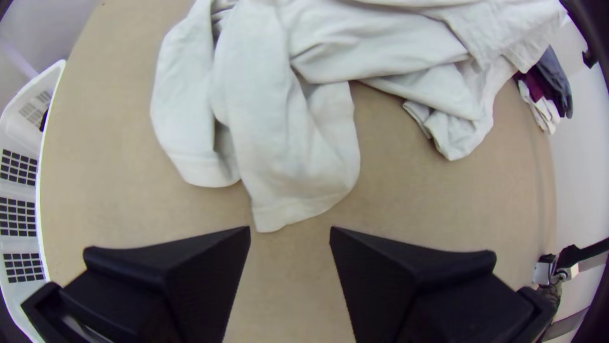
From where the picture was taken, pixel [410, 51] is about 16.7 cm away.
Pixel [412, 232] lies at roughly 19.0 cm from the camera.
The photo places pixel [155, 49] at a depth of 18.9 cm.
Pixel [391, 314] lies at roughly 4.8 cm from the camera.
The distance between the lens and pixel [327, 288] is 17.3 cm.
